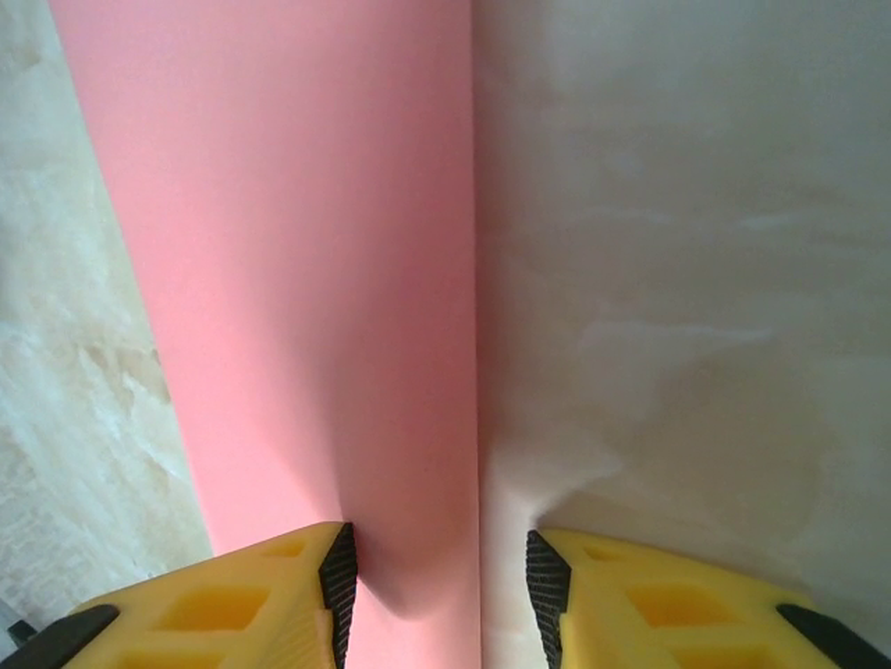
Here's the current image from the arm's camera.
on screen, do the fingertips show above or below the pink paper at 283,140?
Below
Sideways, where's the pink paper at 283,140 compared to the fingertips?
Left: 1.0 inches
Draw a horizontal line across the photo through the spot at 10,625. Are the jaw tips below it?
No
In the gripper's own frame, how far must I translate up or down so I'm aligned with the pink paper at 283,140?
Up: 2.5 inches
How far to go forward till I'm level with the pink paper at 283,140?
0.7 inches
